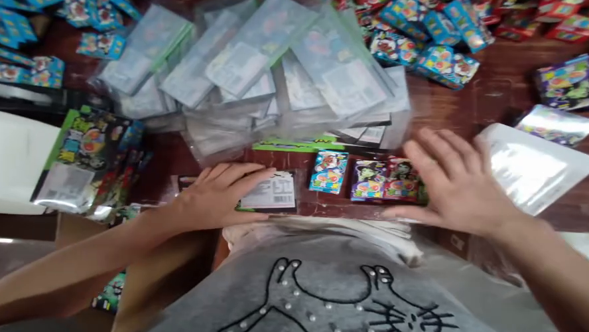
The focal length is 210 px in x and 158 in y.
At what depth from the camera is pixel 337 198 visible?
329 millimetres

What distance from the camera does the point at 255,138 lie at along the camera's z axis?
13.77 inches

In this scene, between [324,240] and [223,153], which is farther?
[223,153]

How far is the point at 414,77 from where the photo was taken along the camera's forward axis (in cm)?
31.5

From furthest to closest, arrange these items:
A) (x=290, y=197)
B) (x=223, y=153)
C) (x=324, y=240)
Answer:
(x=223, y=153)
(x=290, y=197)
(x=324, y=240)

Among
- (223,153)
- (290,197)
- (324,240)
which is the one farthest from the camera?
(223,153)

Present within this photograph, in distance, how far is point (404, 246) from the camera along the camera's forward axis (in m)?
0.333

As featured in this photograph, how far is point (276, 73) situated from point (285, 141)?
127 mm

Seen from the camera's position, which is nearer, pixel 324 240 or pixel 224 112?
pixel 324 240

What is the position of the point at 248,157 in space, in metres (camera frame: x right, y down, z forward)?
(-0.074, -0.017, 0.352)

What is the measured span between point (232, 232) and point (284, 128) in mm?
264

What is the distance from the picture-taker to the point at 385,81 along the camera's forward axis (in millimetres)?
306

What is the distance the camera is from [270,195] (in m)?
0.315

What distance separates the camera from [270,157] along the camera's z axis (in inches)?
13.69

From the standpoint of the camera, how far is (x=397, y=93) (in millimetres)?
310

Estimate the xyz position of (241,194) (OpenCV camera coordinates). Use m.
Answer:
(-0.073, 0.053, 0.291)

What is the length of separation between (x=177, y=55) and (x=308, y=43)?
21.6 cm

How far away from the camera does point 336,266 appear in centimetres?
20.3

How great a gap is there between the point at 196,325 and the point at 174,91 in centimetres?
39.5

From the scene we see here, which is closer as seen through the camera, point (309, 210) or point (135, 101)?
point (309, 210)

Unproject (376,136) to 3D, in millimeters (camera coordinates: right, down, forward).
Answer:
(118, -55, 318)

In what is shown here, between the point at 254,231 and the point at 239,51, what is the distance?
0.363 meters

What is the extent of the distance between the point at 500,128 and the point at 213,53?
1.389 feet
